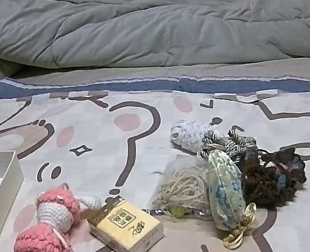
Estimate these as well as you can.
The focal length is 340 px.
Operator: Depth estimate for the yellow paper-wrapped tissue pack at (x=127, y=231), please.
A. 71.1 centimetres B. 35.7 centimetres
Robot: B
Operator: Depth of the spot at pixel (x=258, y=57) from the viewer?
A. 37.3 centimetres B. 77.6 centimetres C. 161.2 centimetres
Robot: B
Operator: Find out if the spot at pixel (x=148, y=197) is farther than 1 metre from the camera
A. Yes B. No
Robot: B
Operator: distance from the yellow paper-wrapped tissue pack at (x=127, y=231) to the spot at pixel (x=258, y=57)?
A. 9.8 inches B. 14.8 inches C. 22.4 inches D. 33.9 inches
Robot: C
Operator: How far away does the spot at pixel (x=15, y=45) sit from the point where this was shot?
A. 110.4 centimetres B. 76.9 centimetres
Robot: B
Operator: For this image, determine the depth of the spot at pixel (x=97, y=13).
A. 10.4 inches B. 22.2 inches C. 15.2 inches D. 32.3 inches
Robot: D
